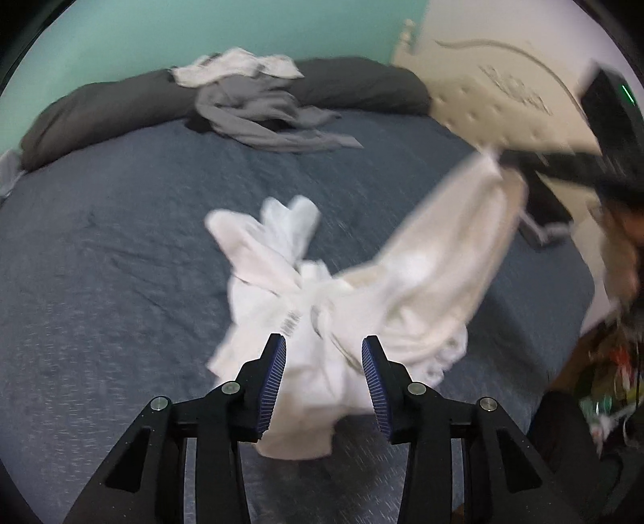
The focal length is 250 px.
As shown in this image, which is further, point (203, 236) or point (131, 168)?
point (131, 168)

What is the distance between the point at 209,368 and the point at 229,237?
0.15 meters

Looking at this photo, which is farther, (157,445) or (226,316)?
(226,316)

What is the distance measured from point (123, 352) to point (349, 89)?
1010 mm

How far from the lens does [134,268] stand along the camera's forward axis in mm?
266

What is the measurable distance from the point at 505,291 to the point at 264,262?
41.1 centimetres

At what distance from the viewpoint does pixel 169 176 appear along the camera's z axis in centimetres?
40.3

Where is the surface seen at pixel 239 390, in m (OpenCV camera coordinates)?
(-0.027, 0.039, 0.072)

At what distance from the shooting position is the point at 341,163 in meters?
0.53

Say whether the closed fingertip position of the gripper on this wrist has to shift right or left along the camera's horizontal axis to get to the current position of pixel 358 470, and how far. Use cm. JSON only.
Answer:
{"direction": "right", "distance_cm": 3.5}

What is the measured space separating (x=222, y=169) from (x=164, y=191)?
12.8 cm

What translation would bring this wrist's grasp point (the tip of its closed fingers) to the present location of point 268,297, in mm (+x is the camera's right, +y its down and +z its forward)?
(-56, -8, 125)

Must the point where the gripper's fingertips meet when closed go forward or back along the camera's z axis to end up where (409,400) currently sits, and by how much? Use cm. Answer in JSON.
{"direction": "back", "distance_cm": 6.3}

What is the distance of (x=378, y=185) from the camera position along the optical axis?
19.52 inches

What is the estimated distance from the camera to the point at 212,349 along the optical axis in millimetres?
238

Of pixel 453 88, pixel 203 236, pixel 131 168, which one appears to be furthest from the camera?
pixel 453 88

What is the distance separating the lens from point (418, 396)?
68 millimetres

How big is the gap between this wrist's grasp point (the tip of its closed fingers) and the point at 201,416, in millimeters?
81

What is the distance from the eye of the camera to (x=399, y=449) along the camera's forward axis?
197 mm

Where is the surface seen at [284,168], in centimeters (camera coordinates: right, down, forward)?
(-7.8, -21.2, 47.5)

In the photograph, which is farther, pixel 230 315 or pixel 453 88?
pixel 453 88

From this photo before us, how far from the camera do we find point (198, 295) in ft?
0.89

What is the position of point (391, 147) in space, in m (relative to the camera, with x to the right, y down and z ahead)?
(0.201, -0.360, 0.637)

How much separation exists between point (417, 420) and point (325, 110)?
37.10 inches

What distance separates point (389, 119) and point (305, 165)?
58.9 centimetres

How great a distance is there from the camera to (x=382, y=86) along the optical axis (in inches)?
30.80

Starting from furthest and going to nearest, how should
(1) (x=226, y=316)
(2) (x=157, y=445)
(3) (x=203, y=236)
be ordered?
(3) (x=203, y=236)
(1) (x=226, y=316)
(2) (x=157, y=445)
